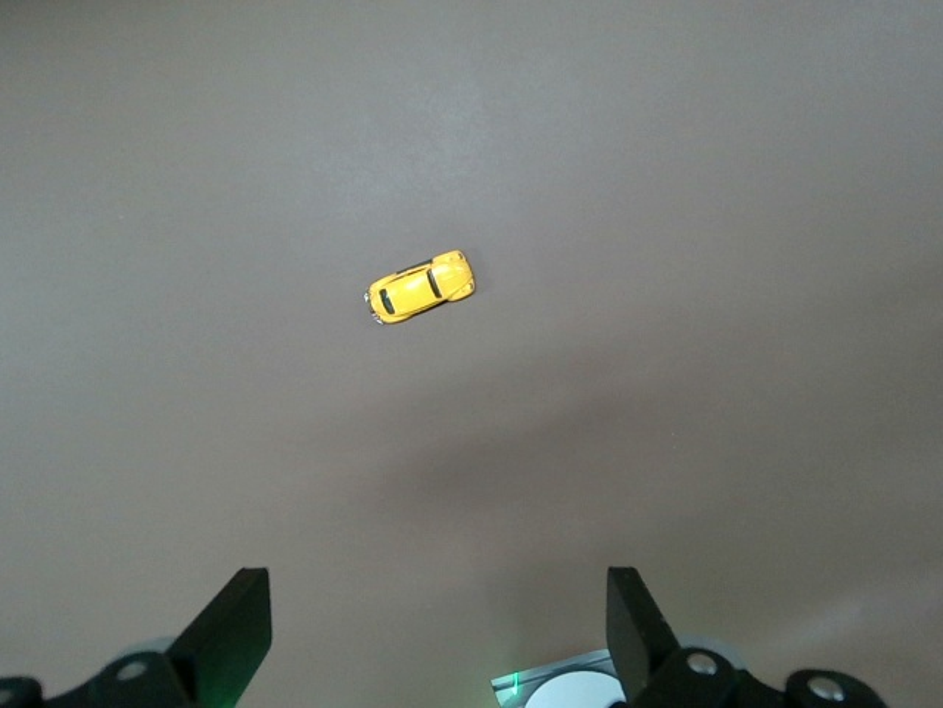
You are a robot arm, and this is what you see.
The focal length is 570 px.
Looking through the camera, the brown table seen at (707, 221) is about fifty-seven centimetres away.
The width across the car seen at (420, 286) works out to four centimetres.
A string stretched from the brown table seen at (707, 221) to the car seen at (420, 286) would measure thirty centimetres.
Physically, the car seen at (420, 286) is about eleven centimetres in length.
